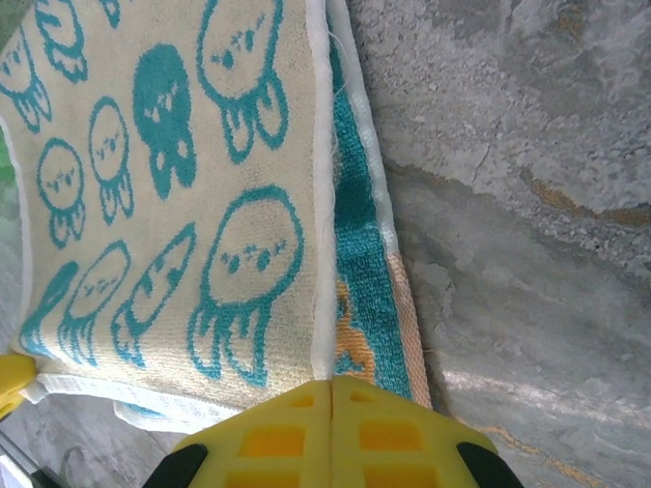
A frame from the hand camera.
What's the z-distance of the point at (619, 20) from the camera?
8.7 cm

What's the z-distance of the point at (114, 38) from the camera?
19.4 cm

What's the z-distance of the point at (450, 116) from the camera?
11.3 cm

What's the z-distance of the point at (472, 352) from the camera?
12.2 cm

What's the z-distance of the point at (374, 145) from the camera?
12.5 cm

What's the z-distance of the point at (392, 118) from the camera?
12.4 cm

